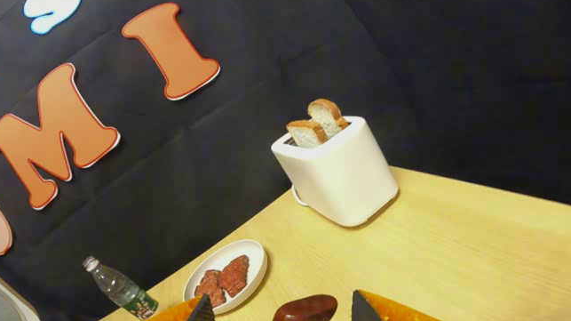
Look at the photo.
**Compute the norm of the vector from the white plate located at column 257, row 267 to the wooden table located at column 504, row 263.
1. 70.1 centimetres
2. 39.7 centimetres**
2.

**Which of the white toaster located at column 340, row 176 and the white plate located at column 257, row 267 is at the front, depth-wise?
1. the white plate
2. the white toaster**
2.

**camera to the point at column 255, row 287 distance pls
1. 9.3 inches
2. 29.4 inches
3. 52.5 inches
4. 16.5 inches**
4.

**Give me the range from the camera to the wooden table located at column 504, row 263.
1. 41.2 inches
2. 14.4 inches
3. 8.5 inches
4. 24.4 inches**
3.

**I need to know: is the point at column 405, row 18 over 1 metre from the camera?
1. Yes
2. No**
2.

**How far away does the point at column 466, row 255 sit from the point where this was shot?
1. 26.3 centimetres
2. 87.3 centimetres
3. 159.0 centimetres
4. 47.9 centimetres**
1.

